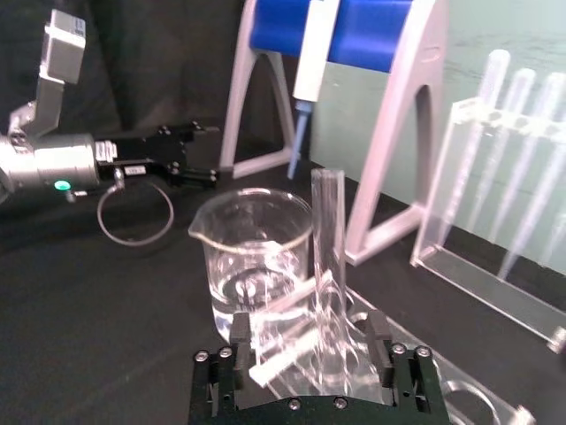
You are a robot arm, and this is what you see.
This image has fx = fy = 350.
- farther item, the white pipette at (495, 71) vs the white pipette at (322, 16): The white pipette at (322, 16)
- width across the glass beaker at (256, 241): 82 mm
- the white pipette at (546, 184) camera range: 300 mm
